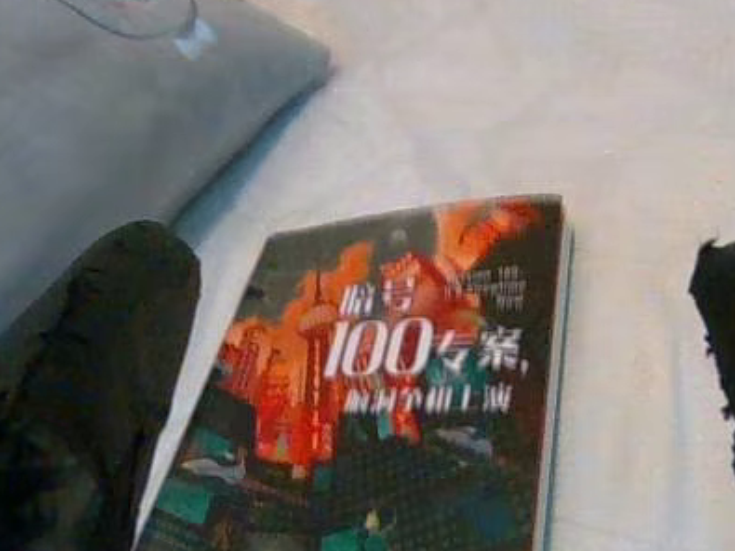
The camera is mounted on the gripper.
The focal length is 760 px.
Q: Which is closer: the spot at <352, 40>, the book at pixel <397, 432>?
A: the book at pixel <397, 432>
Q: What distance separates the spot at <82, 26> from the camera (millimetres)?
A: approx. 352 millimetres
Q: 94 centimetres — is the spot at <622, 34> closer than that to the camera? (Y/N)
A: Y
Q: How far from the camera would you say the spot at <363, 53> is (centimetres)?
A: approx. 47.4 centimetres
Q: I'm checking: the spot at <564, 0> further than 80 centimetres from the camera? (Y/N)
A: N
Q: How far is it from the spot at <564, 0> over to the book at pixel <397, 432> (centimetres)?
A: approx. 28.7 centimetres
